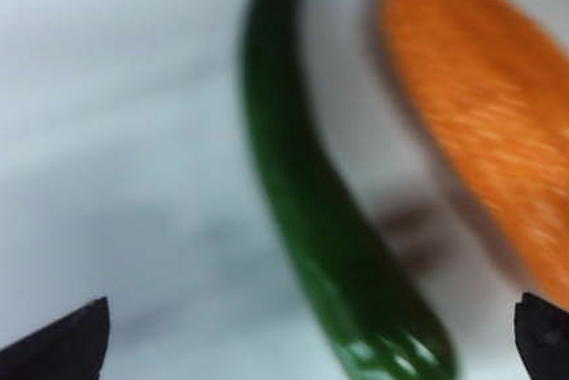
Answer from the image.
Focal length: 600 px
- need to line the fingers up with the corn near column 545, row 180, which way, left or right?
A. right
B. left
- A. right
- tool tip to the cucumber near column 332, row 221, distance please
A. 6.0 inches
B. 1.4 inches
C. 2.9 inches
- B. 1.4 inches
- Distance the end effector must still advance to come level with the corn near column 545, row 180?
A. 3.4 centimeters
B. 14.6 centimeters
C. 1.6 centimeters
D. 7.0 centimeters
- A. 3.4 centimeters
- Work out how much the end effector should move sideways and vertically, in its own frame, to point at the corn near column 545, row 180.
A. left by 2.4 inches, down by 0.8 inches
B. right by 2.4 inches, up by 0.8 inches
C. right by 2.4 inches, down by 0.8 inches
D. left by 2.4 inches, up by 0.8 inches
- B. right by 2.4 inches, up by 0.8 inches
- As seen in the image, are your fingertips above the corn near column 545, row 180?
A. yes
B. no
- B. no
